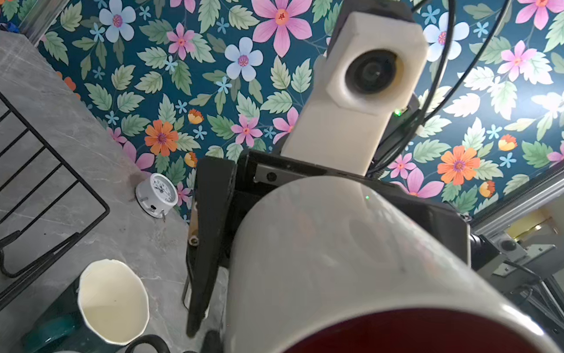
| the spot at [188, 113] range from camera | 69.0 centimeters |
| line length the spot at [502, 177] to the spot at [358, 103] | 78.2 centimeters |
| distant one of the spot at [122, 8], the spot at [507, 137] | the spot at [507, 137] |
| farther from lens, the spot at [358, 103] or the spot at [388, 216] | the spot at [358, 103] |
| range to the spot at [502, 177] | 77.1 centimeters |
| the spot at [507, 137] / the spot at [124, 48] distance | 89.7 centimeters |
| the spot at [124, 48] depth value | 64.0 centimeters |
